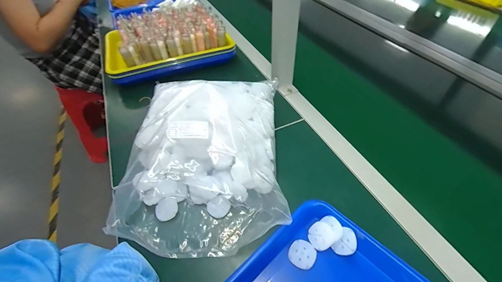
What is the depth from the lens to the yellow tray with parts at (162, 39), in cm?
72.5
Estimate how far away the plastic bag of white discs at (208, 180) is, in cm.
42.9
